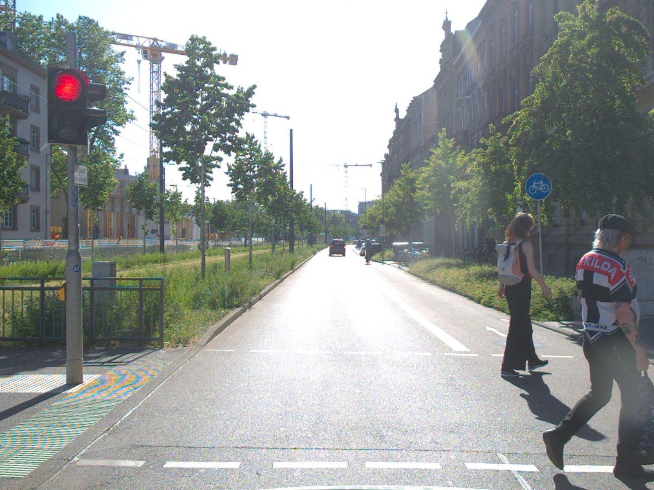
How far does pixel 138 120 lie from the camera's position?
69563 millimetres

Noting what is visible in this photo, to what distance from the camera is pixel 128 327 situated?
11.5 meters

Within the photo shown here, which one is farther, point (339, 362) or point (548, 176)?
point (548, 176)

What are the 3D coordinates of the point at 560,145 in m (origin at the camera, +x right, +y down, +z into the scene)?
(5.60, -2.26, 15.67)

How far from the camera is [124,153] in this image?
69179mm

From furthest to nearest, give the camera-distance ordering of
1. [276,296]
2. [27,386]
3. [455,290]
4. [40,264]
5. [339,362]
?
[40,264]
[455,290]
[276,296]
[339,362]
[27,386]

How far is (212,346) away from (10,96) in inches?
1856

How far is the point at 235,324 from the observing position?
12.3 metres

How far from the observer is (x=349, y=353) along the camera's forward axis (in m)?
9.44

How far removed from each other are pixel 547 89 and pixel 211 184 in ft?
28.0

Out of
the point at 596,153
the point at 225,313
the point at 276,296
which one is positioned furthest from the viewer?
the point at 276,296

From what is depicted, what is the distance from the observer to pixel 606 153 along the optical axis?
47.6 ft

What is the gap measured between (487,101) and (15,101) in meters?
35.1

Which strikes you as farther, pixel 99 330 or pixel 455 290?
pixel 455 290

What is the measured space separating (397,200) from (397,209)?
1484 mm

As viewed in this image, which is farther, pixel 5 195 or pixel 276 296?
pixel 5 195

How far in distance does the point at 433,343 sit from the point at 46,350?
5.70m

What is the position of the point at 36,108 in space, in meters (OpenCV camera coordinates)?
(-24.32, -10.87, 55.88)

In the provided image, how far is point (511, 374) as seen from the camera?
310 inches

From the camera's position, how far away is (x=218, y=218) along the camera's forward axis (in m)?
76.0

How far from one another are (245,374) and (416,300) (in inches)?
440

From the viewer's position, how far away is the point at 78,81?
6.89m

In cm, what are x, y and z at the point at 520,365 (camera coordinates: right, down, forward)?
(235, 140, 794)
